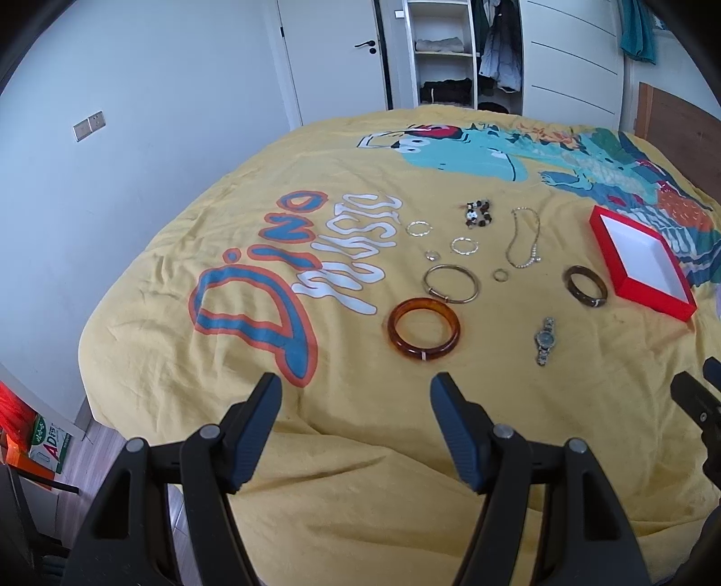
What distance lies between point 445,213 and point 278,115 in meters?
2.228

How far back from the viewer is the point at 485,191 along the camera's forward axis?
0.461 m

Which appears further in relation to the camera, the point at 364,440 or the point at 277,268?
the point at 277,268

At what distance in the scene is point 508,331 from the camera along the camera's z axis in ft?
0.872

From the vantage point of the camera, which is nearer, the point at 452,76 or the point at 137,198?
the point at 137,198

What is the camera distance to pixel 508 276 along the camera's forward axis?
32.2 centimetres

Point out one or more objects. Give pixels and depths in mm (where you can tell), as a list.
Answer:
- thin gold bangle [451,283]
- silver watch [544,341]: 250 mm
- yellow bedspread [361,451]: 189 mm
- dark brown bangle [586,285]
- open wardrobe [444,50]
- amber bangle [424,335]

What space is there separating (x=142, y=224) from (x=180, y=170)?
0.389 metres

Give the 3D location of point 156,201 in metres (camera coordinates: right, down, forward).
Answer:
(-1.041, -0.530, 1.089)

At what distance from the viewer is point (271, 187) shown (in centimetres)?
59.0

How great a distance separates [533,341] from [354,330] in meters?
0.196

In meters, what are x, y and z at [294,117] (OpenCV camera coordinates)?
(-0.560, -1.668, 2.033)

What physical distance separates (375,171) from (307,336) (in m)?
0.437

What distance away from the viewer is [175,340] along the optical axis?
1.018 ft

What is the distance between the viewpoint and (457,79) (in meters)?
1.340

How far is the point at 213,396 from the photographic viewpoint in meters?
0.253

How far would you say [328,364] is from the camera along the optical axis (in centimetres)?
26.3
